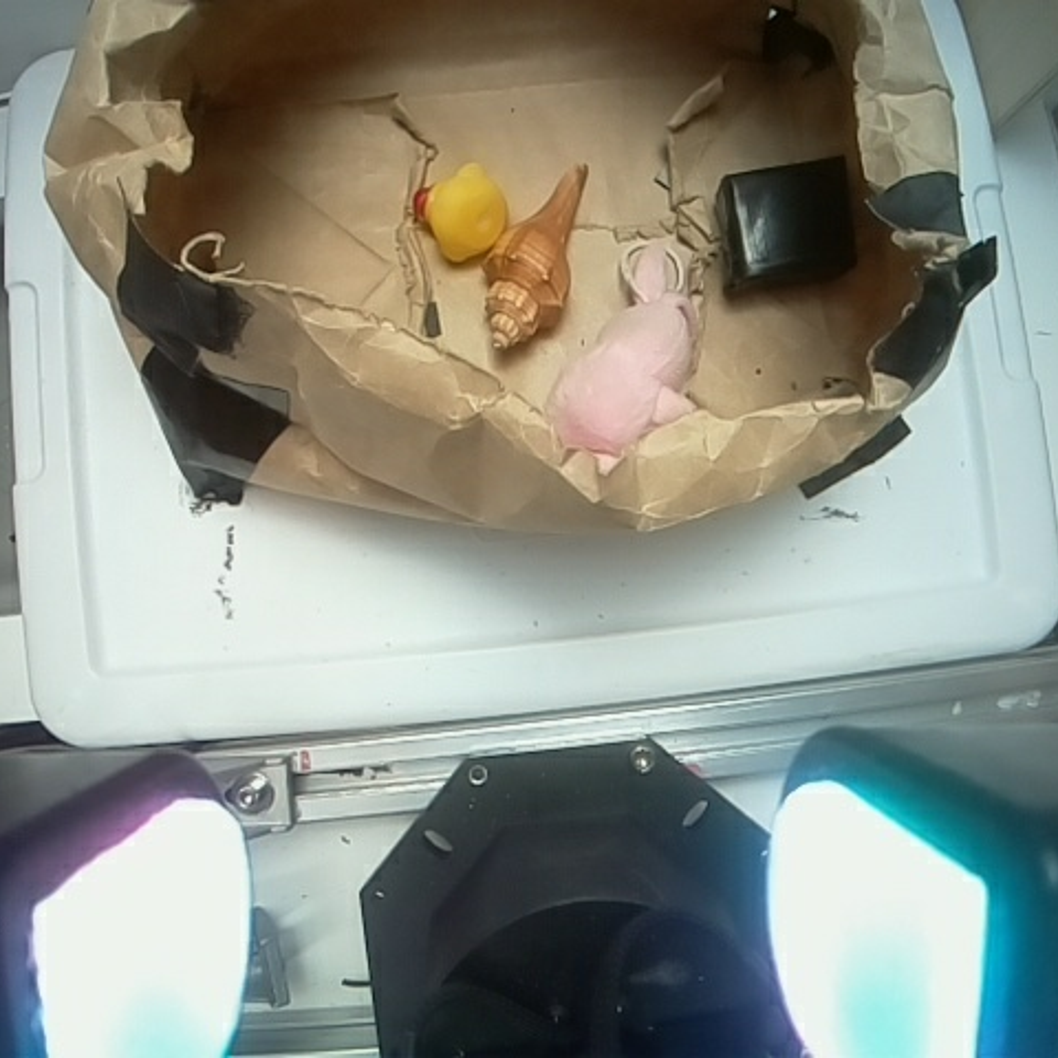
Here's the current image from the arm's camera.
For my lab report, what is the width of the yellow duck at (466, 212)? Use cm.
Close to 3.3 cm.
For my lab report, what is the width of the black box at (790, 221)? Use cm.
Close to 5.0 cm.
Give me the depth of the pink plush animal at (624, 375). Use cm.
Close to 25.5 cm.
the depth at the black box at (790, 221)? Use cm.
The black box at (790, 221) sits about 26.5 cm away.
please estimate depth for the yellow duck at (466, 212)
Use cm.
Somewhere near 27.7 cm.
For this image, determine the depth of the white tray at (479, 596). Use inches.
I'd say 11.6 in.
